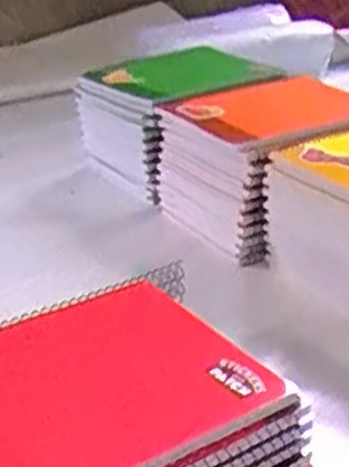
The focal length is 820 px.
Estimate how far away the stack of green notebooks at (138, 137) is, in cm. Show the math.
Endpoints: (102, 173), (224, 51)
Physical span ≈ 20.7 cm
Apparent span = √((224 - 102)² + (173 - 51)²) = 173 px
Distance = focal length · physical span / apparent span = 820 · 20.7 / 173 = 98.1 cm
